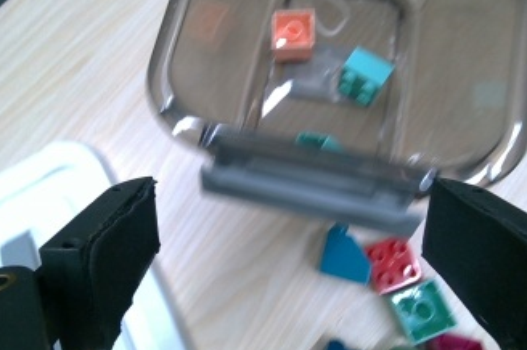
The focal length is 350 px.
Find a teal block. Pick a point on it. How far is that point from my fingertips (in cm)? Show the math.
Where the fingertips would meet: at (289, 202), depth ≈ 11.4 cm
Teal block: at (416, 302), depth ≈ 22.5 cm
Ahead = object depth - fingertip depth = 22.5 - 11.4 = 11.1 cm
Right of the fingertips ≈ 9.2 cm
Down from the fingertips ≈ 7.2 cm
Distance = sqrt(ahead^2 + right^2 + down^2) = sqrt(11.1^2 + 9.2^2 + 7.2^2) = 16.1 cm
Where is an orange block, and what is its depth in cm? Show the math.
Pixel: (291, 21)
Edges: (293, 10), (293, 60)
Apparent size = 60 - 10 = 50 px
True size ≈ 3.8 cm
Distance from the camera = focal length * true size / apparent size = 350 * 3.8 / 50 = 26.6 cm
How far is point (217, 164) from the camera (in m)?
0.15
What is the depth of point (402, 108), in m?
0.28
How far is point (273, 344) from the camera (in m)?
0.24
